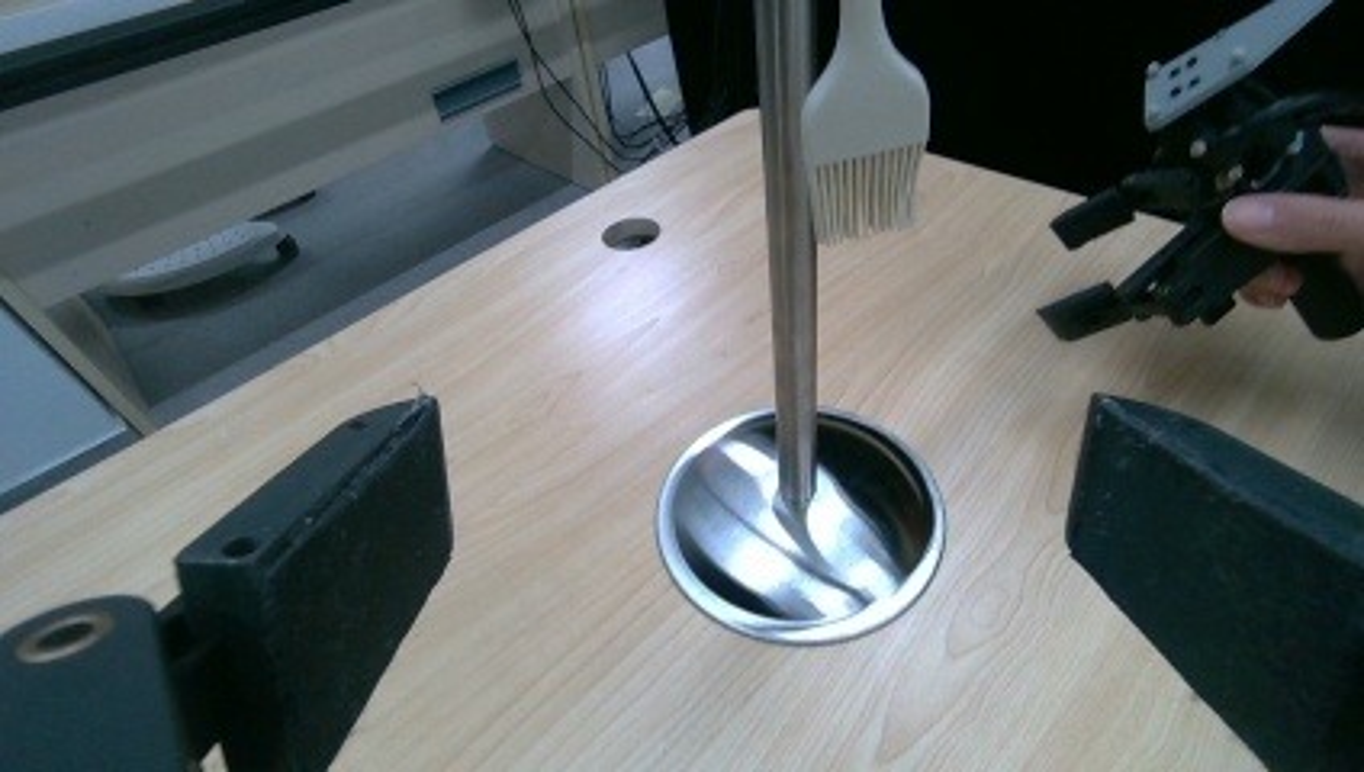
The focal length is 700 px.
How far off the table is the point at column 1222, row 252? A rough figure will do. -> 0.10 meters
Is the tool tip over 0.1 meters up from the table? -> Yes
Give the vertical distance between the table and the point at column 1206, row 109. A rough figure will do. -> 0.16 meters
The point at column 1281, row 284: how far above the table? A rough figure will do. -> 0.08 meters
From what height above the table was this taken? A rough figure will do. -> 0.30 meters
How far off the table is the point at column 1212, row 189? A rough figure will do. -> 0.12 meters
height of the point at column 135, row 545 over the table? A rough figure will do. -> 0.00 meters
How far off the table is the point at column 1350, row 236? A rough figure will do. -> 0.12 meters
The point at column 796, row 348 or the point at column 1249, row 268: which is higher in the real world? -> The point at column 796, row 348
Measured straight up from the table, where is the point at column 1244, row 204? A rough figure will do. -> 0.13 meters
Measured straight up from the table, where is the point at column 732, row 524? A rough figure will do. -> 0.00 meters
